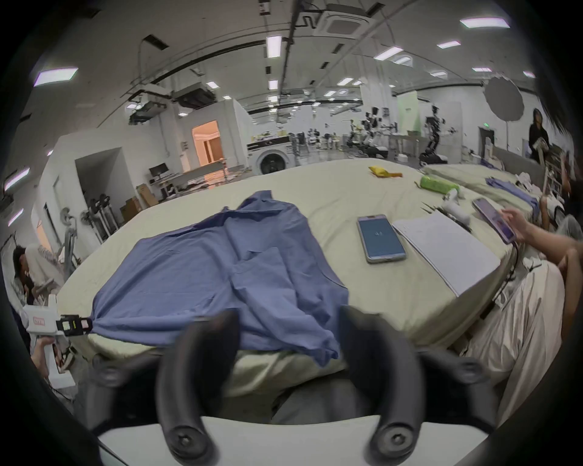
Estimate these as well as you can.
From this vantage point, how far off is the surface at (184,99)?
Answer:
3.92 meters
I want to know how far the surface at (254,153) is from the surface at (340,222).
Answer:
2.08 meters
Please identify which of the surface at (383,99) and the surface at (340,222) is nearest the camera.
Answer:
the surface at (340,222)
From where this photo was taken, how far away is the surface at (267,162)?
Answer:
2.23 meters
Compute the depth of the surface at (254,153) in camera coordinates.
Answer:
2.10 meters
